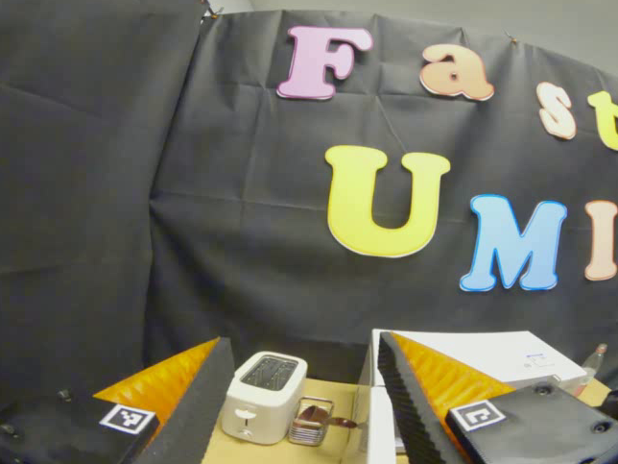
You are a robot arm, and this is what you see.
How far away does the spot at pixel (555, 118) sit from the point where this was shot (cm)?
It's 69.6 centimeters away.
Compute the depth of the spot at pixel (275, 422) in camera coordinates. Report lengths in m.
Approximately 0.462 meters.
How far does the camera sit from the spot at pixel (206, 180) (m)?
The camera is 0.823 meters from the spot at pixel (206, 180).
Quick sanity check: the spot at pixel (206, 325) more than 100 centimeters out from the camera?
nope
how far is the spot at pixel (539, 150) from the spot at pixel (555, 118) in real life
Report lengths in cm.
Estimated: 15.5 centimeters.
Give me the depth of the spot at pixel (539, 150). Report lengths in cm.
Maybe 73.2 centimeters.
